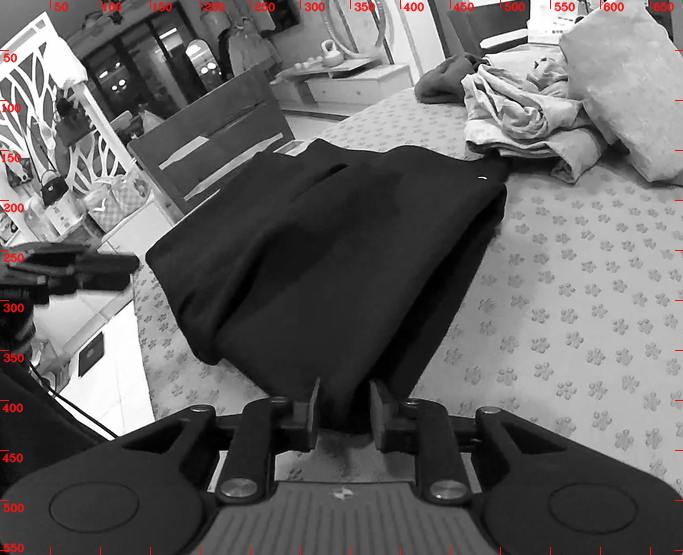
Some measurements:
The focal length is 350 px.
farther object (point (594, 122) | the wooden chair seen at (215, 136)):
the wooden chair seen at (215, 136)
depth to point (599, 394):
14.8 centimetres
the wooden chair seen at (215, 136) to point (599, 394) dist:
99.4 centimetres
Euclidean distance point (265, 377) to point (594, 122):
35.2 centimetres
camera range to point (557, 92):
33.6 centimetres
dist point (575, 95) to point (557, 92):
9.3 centimetres
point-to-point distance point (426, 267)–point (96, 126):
251.4 centimetres
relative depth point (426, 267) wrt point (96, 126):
-160.9 centimetres
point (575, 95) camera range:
26.3 centimetres
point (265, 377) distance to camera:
17.2 centimetres
